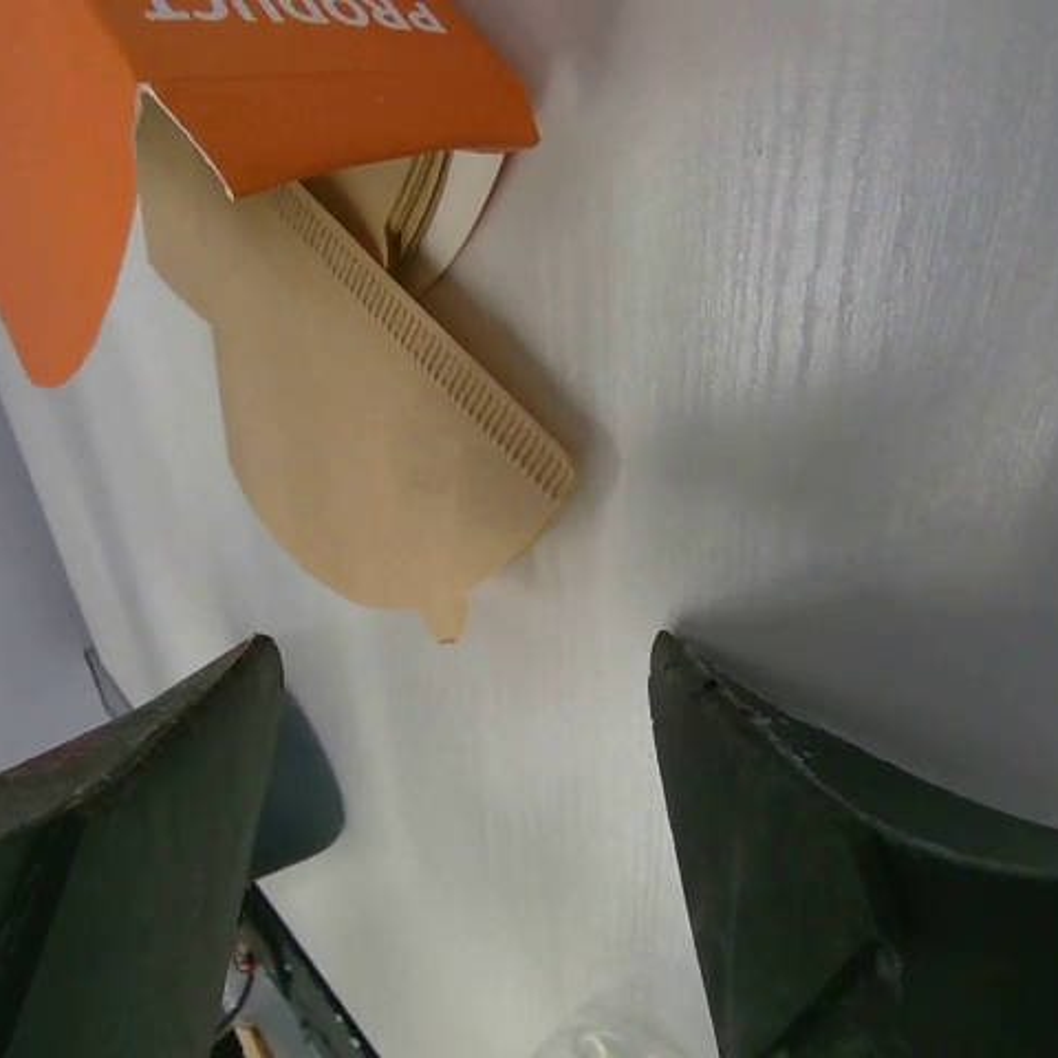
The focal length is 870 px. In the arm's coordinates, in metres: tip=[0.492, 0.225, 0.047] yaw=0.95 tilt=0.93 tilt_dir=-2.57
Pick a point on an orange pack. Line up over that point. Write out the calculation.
Orange pack: pixel (20, 98)
Spot straight below the gripper: (569, 600)
Gap right in the image ~ -0.054 m
Gap up in the image ~ 0.084 m
Image right, in the arm's axes = (cos(yaw), sin(yaw)) = (cos(0.95), sin(0.95)) = (0.582, 0.813)
Image up, in the arm's axes = (-sin(yaw), cos(yaw)) = (-0.813, 0.582)
Move = gap right * image right + gap up * image up = -0.054 * (0.582, 0.813) + 0.084 * (-0.813, 0.582) = (-0.100, 0.005) m
New position = tip + move = (0.492, 0.225) + (-0.100, 0.005) = (0.392, 0.230) m
Length of the move = sqrt((-0.100)**2 + 0.005**2) = 0.100 m
Lined up before the move (within 0.02 m)? 0.100 >= 0.02, so no
